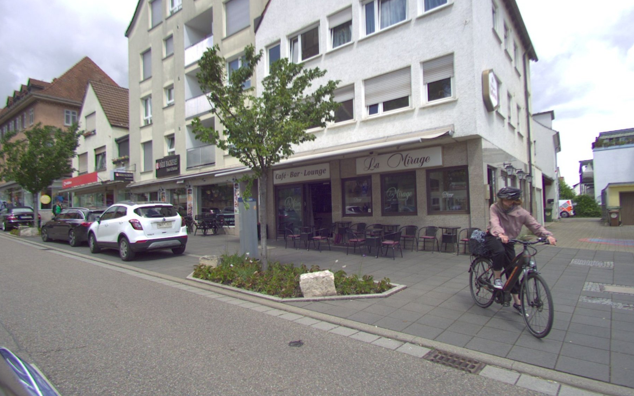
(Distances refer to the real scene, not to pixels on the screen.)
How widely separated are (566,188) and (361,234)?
44175 mm

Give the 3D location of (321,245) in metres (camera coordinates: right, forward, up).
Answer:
(0.16, 11.56, -1.53)

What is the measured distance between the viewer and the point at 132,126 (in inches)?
868

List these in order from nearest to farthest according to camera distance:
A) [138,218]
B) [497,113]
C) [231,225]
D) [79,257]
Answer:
[138,218]
[79,257]
[497,113]
[231,225]

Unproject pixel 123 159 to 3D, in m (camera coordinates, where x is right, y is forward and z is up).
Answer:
(-12.73, 22.67, 2.47)

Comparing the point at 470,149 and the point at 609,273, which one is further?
the point at 470,149

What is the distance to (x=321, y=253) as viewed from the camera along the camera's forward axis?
32.8ft

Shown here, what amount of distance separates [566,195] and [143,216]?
50.1 m

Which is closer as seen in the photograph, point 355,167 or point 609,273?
point 609,273

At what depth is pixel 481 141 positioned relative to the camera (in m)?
9.84

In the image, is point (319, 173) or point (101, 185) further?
point (101, 185)

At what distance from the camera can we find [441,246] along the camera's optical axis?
34.3 feet

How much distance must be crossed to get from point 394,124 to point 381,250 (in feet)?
12.4

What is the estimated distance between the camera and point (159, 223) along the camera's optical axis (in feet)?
31.8

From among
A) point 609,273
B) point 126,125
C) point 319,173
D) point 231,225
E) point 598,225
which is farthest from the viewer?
point 126,125

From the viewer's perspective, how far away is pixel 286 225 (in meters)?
13.8

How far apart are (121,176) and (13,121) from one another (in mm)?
23579

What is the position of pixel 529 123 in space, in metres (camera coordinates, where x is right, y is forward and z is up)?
(9.77, 16.45, 3.32)

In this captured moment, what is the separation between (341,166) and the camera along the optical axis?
12.8 meters

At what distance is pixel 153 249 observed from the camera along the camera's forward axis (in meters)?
9.90

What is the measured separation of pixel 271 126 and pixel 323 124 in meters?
1.43

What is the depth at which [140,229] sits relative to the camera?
30.8ft

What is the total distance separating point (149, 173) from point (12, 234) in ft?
23.4
